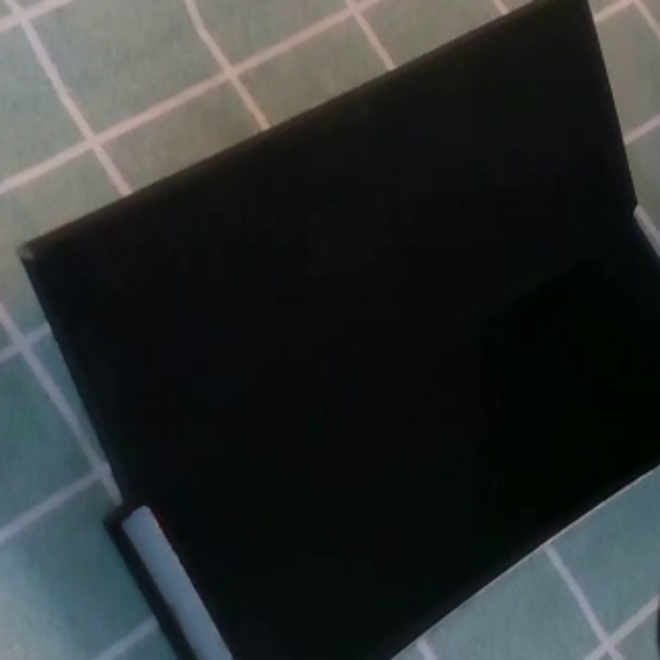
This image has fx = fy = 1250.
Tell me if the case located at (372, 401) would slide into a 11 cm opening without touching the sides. no
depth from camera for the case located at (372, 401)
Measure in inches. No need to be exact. 12 in
